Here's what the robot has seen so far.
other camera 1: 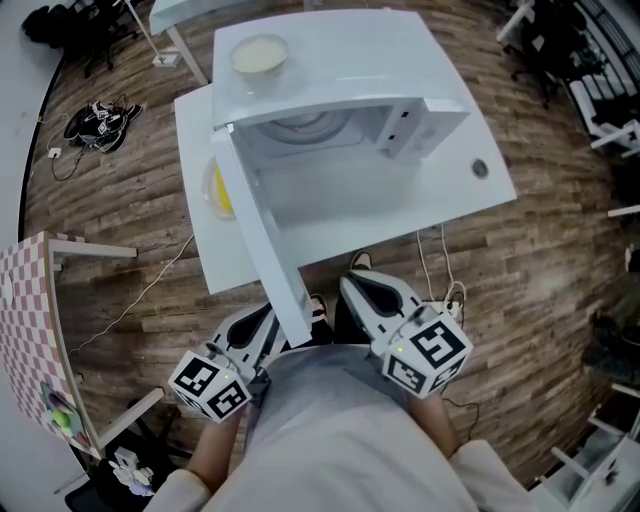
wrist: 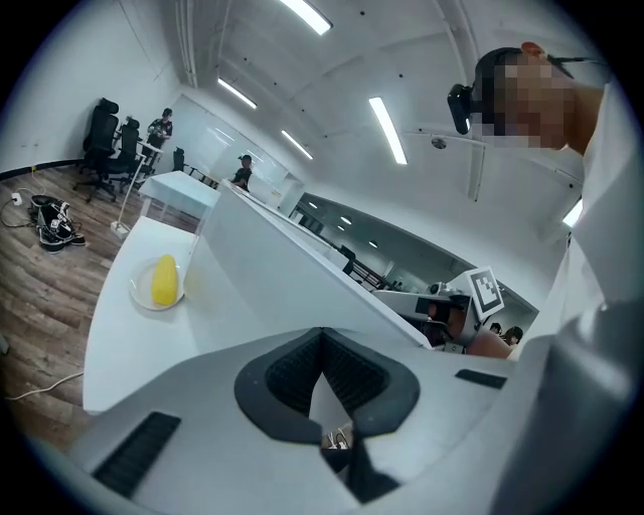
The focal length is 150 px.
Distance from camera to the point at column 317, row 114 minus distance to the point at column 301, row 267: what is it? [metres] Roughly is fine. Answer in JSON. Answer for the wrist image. {"estimate_m": 3.2}
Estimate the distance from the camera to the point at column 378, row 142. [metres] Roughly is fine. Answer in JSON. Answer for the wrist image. {"estimate_m": 3.1}
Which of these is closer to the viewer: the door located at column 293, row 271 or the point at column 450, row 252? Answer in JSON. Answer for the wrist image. {"estimate": "door located at column 293, row 271"}
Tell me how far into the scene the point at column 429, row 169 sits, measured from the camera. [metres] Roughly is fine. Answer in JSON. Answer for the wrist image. {"estimate_m": 2.7}
